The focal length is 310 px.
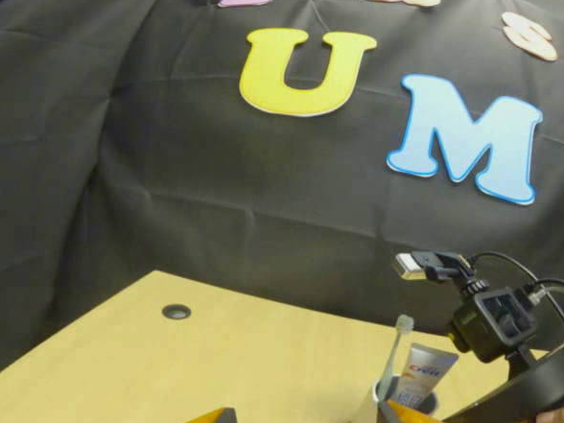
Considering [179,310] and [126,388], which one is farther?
[179,310]

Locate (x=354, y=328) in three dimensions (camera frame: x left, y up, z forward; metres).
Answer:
(-0.172, -0.311, 0.660)

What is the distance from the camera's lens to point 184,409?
333 millimetres

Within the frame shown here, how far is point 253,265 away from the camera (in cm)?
81.9

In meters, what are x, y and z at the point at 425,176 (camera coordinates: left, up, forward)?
(-0.368, 0.121, 0.741)

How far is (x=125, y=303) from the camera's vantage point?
60.9 centimetres

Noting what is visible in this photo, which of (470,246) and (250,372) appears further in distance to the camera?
(470,246)

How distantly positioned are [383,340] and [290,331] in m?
0.23

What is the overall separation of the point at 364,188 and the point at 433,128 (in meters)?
0.28

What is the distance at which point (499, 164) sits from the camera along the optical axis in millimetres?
693

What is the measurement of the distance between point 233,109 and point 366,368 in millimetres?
797

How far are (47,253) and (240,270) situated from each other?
2.034ft

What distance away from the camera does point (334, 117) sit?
772mm

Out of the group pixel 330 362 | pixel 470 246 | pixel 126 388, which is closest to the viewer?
pixel 126 388

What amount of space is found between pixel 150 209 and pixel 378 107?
713 millimetres

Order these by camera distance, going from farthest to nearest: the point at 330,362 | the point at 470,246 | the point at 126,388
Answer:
1. the point at 470,246
2. the point at 330,362
3. the point at 126,388

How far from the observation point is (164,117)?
2.771ft

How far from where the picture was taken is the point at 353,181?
0.77m

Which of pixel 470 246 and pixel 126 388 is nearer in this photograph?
pixel 126 388

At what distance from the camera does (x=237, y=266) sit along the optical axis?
0.83m

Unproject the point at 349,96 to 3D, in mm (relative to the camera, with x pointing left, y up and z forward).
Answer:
(-170, 361, 764)

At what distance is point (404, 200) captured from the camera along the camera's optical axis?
2.466 ft

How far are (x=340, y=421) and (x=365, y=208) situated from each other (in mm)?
570
